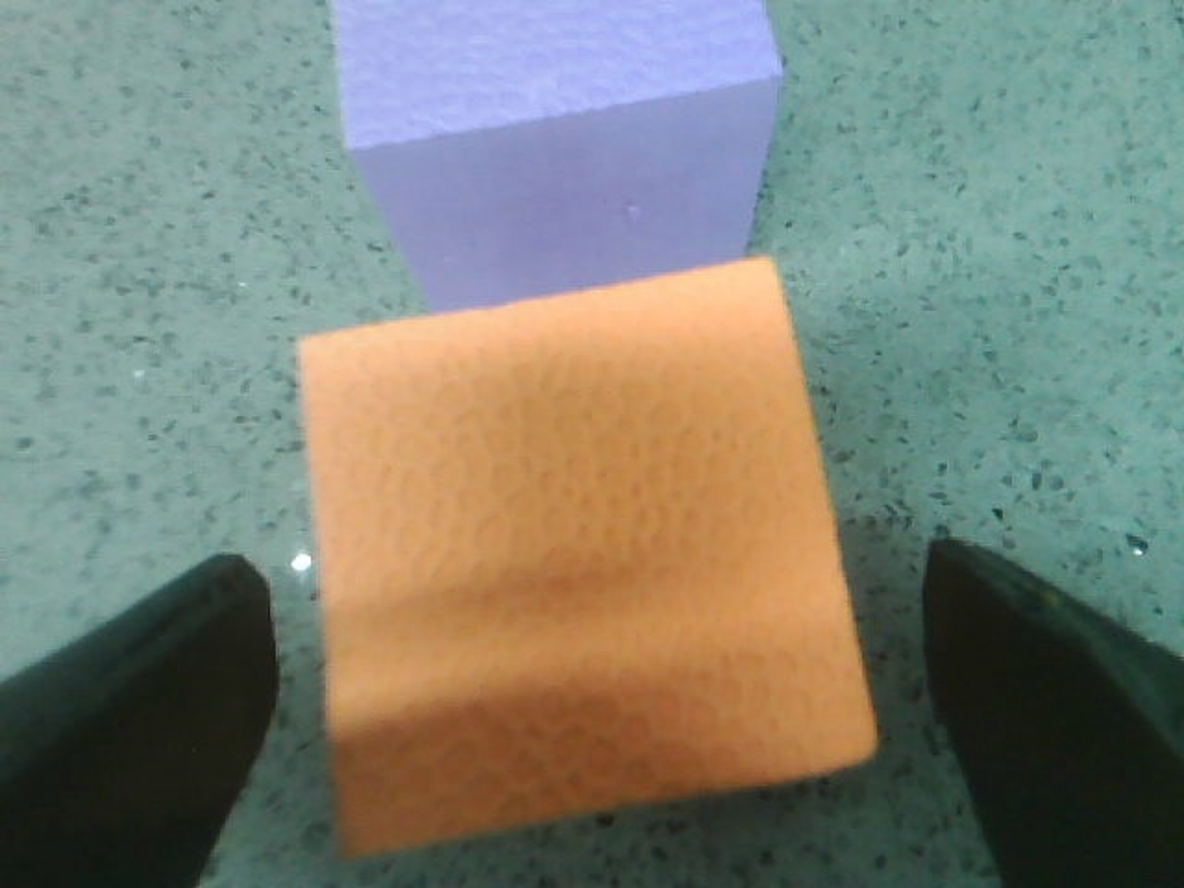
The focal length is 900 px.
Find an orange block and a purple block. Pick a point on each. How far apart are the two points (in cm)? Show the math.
Orange block: at (585, 600), depth: about 10.0 cm
Purple block: at (552, 147), depth: about 12.9 cm
Offset in the image plane: about 5.8 cm
Depth offset = 12.9 - 10.0 = 2.9 cm
Total distance = sqrt(offset in the image plane^2 + depth offset^2) = sqrt(5.8^2 + 2.9^2) = 6.5 cm
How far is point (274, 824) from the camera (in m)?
0.15
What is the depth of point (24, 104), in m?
0.21
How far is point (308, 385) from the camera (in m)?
0.11
